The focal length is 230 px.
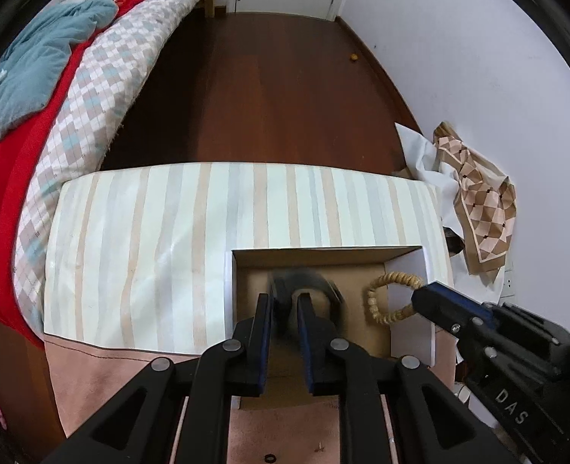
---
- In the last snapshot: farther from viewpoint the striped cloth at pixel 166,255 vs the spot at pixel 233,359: The striped cloth at pixel 166,255
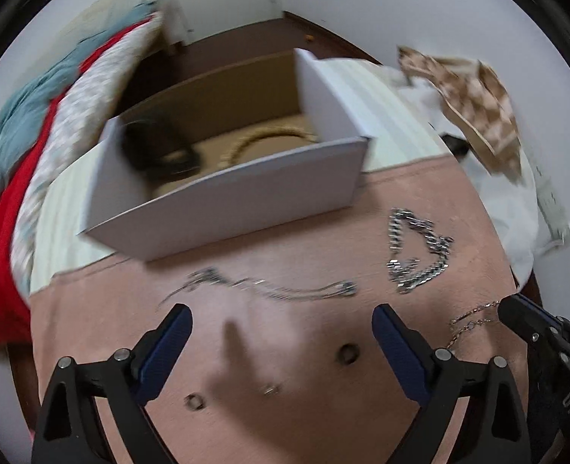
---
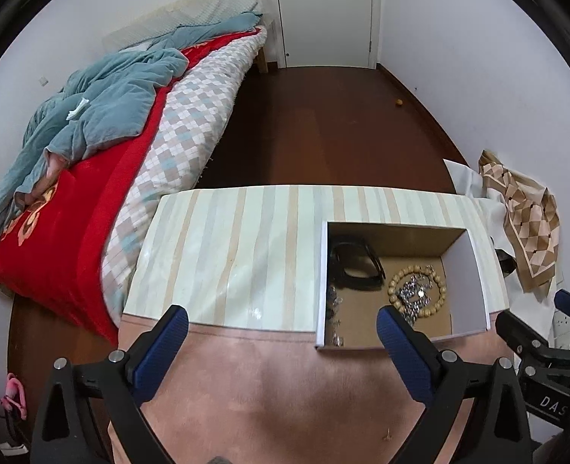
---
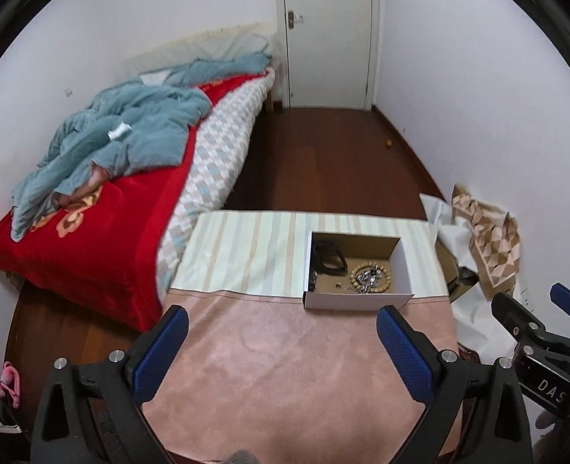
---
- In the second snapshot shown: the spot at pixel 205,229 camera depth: 0.145 meters
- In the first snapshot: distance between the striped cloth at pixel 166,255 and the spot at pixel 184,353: 0.103 meters
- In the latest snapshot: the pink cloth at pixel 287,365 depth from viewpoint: 0.329 meters
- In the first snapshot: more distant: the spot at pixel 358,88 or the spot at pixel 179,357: The spot at pixel 358,88
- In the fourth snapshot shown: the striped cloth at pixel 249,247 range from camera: 0.483 meters
